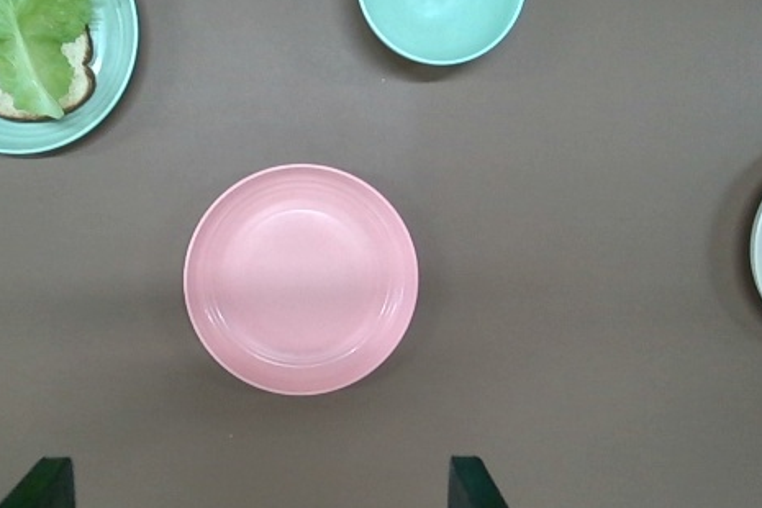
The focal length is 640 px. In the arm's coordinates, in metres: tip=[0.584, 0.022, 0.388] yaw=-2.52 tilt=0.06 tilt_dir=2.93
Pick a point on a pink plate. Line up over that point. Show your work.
Pink plate: pixel (300, 261)
Where the gripper would land: (274, 244)
Gap right in the image ≈ 0.023 m
Gap up in the image ≈ -0.015 m
Image right, in the arm's axes = (cos(yaw), sin(yaw)) = (cos(-2.52), sin(-2.52)) = (-0.813, -0.582)
Image up, in the arm's axes = (-sin(yaw), cos(yaw)) = (0.582, -0.813)
Move = gap right × image right + gap up × image up = 0.023 × (-0.813, -0.582) + (-0.015) × (0.582, -0.813) = (-0.027, -0.001) m
Goal = tip + move = (0.584, 0.022) + (-0.027, -0.001) = (0.557, 0.021) m
Distance to move = √((-0.027)² + (-0.001)²) = 0.027 m
Lined up before moving (within 0.02 m)? 0.027 ≥ 0.02, so no
